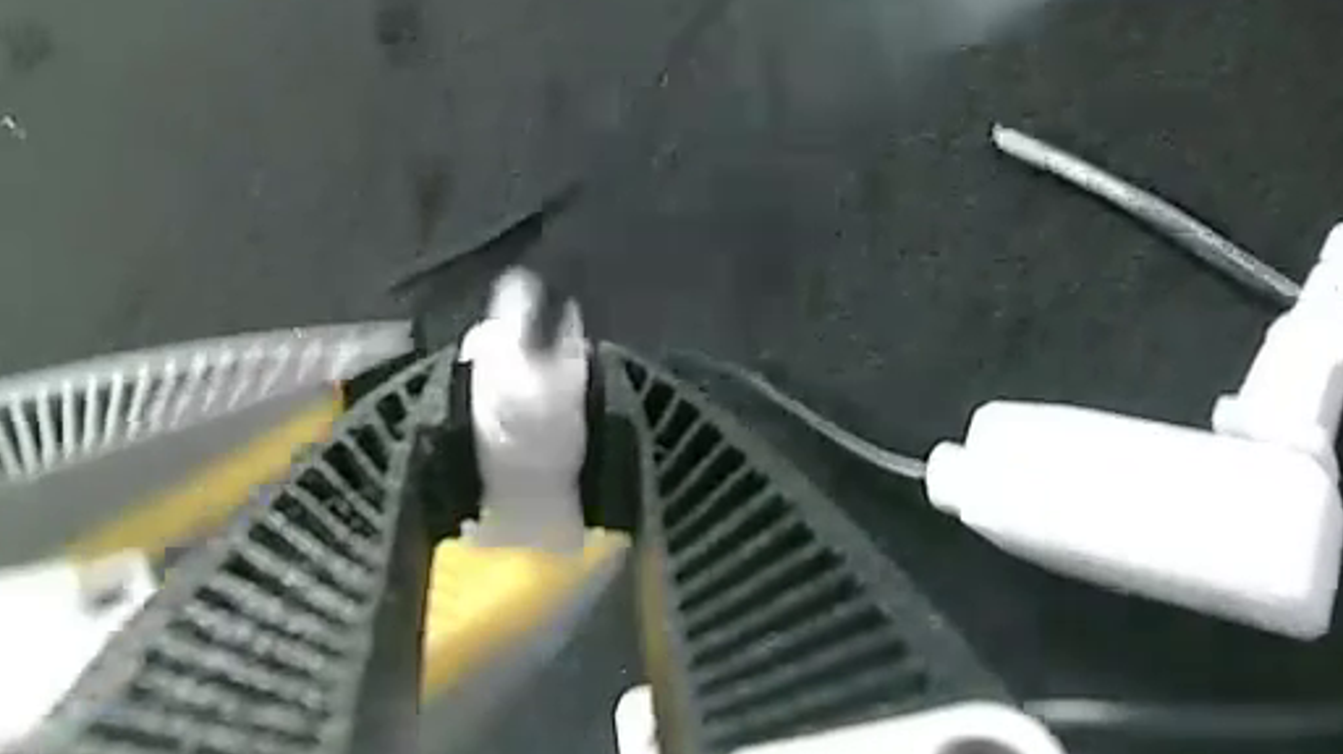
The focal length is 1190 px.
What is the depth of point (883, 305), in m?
0.23
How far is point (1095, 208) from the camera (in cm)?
21.4
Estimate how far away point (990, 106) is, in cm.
23.4
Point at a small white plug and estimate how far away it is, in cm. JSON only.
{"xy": [530, 456], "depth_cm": 12.5}
